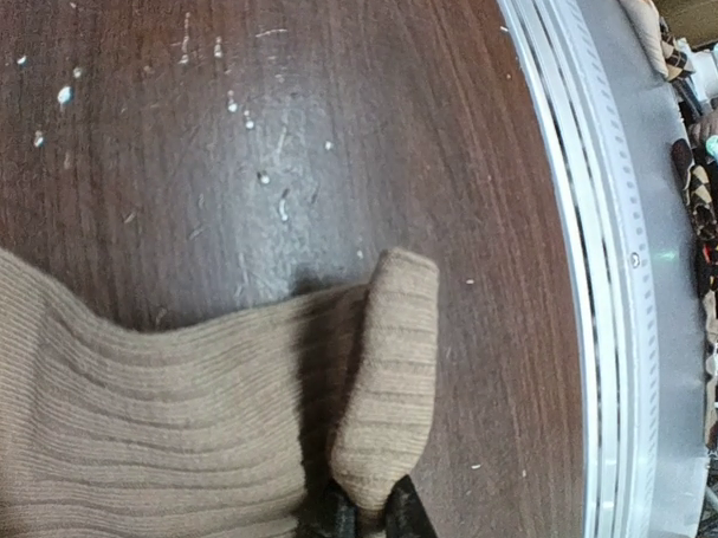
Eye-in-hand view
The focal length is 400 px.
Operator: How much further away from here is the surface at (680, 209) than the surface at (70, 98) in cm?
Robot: roughly 26.9 cm
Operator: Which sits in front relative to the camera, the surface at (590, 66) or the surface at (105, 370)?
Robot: the surface at (105, 370)
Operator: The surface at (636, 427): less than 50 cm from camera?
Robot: yes
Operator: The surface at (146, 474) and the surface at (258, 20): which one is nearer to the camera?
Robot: the surface at (146, 474)
